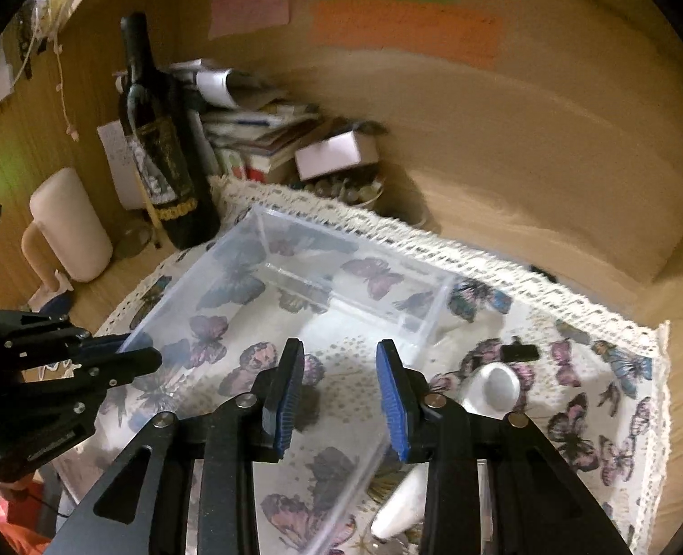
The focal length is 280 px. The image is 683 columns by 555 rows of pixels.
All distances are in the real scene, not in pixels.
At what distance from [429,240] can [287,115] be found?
0.637ft

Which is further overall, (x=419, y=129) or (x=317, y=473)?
(x=419, y=129)

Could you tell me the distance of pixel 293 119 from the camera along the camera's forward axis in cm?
24.6

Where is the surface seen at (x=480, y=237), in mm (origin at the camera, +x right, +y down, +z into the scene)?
(177, -51, 324)

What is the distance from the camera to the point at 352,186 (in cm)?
29.0

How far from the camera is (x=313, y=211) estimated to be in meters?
0.280

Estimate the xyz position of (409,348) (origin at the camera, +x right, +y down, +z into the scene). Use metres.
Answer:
(0.055, 0.057, 0.217)

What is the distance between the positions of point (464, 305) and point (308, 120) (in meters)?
0.252

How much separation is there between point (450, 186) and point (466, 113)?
9.2cm

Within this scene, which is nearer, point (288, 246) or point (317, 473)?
point (317, 473)

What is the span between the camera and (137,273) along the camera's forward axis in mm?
283

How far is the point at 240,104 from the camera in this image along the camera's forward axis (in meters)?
0.255

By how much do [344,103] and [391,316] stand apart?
9.82 inches

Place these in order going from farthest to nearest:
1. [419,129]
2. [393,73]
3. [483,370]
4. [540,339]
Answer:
[419,129] → [393,73] → [540,339] → [483,370]

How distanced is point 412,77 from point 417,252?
190mm

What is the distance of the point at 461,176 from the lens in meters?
0.287

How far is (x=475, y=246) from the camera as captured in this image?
0.335 meters

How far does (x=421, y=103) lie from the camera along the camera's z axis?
25.0 cm

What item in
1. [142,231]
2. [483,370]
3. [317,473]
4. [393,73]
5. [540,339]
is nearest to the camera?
[317,473]

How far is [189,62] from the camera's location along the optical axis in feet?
0.592

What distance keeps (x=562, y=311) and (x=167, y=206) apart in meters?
0.444

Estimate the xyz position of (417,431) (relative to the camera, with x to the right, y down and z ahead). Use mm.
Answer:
(21, 42, 66)
